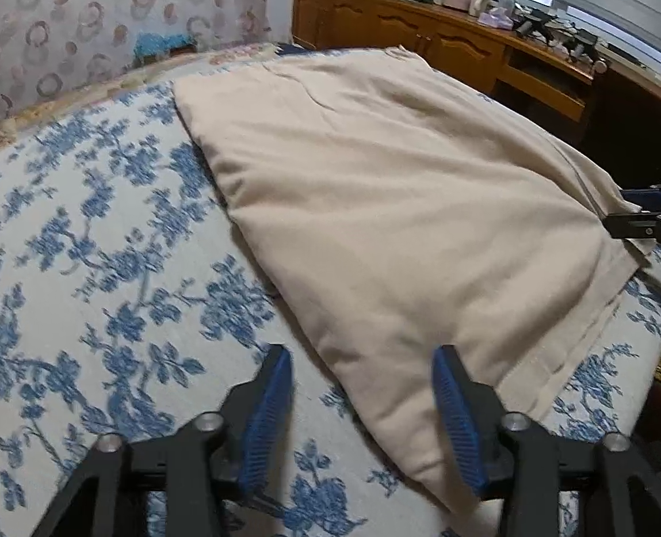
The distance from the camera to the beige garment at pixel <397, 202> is 0.165 m.
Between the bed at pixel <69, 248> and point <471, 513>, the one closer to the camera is point <471, 513>.
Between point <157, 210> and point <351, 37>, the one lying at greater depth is point <351, 37>.
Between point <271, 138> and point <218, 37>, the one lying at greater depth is point <218, 37>.
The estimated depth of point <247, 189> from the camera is 0.170 m.
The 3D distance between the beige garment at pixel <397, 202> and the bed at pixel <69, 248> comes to 0.183 m.
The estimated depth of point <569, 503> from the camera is 0.091 m.
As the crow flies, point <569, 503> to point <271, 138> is 0.242 m.
